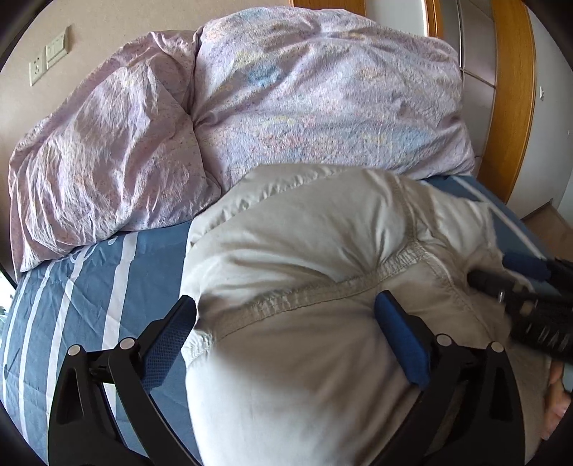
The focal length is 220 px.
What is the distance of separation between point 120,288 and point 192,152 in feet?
0.706

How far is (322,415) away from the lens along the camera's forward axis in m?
0.069

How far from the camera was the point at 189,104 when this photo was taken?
296 millimetres

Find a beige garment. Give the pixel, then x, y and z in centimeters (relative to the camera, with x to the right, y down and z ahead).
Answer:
[322, 258], at (2.0, 1.4, 11.7)

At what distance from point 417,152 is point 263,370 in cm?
37.9

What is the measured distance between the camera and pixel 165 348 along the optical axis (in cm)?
7.5

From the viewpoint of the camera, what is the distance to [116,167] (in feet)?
0.797

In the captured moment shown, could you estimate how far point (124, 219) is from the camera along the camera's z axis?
10.59 inches

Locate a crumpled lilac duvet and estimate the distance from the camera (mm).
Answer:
(287,100), 288 mm

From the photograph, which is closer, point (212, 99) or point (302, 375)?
point (302, 375)

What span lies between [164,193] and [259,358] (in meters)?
0.265

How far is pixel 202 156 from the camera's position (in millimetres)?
305

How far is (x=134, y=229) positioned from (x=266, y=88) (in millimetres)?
303

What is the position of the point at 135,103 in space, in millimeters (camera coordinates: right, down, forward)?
(-223, -192, 227)

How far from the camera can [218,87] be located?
0.265 meters

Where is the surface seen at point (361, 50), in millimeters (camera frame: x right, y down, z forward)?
(115, -277, 234)

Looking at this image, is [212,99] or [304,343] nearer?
[304,343]

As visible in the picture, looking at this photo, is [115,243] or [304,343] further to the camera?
[115,243]

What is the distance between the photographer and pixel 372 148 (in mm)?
298

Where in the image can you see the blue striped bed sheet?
(90,287)
